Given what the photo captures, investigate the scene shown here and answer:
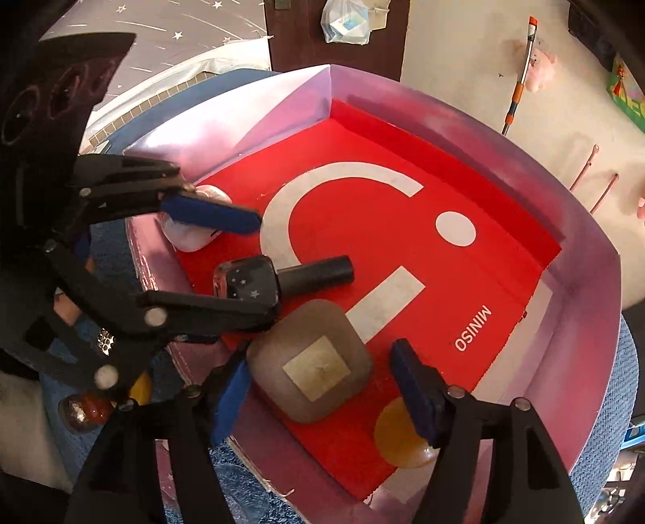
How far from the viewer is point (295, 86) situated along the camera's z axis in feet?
0.62

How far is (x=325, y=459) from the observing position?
10.0 centimetres

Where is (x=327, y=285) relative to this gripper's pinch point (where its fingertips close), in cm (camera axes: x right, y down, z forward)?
(0.1, -3.3, 0.6)

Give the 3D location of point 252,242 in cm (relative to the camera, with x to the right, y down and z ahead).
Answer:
(-4.8, -2.6, 16.2)

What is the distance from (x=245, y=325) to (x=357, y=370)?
5.4 cm

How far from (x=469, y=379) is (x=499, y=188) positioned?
139mm

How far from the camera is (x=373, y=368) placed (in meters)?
0.11

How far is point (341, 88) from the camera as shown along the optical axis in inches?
7.89

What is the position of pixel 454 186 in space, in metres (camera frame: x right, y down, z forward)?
(0.108, -0.077, 0.172)

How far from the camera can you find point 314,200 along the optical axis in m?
0.18

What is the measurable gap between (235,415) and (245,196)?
0.521 feet

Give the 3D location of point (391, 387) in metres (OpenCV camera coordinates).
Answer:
(0.035, 0.056, 0.117)

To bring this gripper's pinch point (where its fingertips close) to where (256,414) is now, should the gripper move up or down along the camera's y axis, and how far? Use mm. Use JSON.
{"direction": "down", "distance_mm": 34}

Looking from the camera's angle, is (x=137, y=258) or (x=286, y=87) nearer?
(x=137, y=258)

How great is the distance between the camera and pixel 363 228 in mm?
165

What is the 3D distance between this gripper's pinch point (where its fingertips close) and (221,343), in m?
0.06

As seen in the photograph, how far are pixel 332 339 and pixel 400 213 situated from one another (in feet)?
0.36

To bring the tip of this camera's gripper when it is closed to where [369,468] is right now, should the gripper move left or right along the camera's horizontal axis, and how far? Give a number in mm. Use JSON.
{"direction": "right", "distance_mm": 22}

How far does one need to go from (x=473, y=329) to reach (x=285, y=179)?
0.18 meters

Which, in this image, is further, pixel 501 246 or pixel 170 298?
pixel 501 246

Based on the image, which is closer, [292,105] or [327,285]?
[327,285]

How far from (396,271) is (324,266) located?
46 millimetres

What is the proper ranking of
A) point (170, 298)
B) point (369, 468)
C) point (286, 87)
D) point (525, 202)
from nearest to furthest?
point (170, 298) < point (369, 468) < point (525, 202) < point (286, 87)

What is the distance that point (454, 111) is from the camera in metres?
0.14

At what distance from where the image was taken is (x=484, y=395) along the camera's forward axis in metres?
0.11

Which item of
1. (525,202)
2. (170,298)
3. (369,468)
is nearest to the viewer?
(170,298)

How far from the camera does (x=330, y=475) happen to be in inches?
3.79
